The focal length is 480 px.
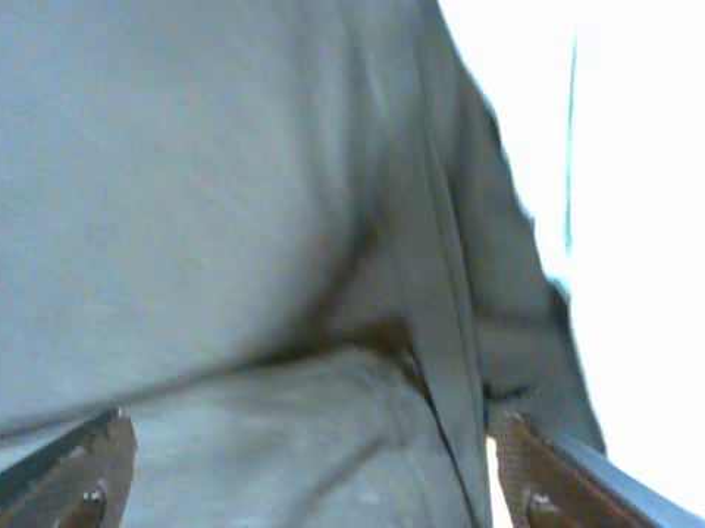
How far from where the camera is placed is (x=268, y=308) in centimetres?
20.5

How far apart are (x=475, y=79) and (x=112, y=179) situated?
0.150 meters

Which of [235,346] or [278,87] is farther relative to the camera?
[235,346]

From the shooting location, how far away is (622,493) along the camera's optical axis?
6.4 cm

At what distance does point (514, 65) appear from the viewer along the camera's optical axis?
16.1 cm

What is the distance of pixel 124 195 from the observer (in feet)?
0.643

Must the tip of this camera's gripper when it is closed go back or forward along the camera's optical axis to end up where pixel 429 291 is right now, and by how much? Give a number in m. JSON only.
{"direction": "forward", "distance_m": 0.103}

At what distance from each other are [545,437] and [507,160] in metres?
0.115

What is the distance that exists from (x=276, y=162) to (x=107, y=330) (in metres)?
0.113

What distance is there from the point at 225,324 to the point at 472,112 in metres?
0.133

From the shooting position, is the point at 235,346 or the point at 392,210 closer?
the point at 392,210

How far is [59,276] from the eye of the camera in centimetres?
20.8

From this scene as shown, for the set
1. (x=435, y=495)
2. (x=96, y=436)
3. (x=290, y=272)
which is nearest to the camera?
(x=96, y=436)

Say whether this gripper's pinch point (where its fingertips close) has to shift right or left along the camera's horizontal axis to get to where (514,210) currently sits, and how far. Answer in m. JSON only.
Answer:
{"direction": "right", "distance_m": 0.066}

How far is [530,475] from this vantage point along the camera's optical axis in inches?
3.31

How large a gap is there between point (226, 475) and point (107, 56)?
19.7 cm

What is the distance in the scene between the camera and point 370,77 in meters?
0.178

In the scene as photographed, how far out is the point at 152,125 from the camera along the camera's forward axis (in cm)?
18.7

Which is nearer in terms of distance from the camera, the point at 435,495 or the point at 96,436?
the point at 96,436

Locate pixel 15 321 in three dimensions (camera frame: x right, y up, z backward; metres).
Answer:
(-0.163, -0.028, -0.216)

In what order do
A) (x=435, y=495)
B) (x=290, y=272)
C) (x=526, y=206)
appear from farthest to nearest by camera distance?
1. (x=435, y=495)
2. (x=290, y=272)
3. (x=526, y=206)

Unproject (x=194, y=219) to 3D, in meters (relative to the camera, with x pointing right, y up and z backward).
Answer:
(-0.067, 0.019, -0.196)

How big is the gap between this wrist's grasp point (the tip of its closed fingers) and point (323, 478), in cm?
14.8

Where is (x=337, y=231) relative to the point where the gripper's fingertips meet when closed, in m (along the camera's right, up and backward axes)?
(0.001, 0.048, -0.099)

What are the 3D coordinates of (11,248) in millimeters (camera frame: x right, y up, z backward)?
(-158, 7, -206)

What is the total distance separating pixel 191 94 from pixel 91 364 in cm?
13.6

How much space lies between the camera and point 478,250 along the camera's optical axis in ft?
0.617
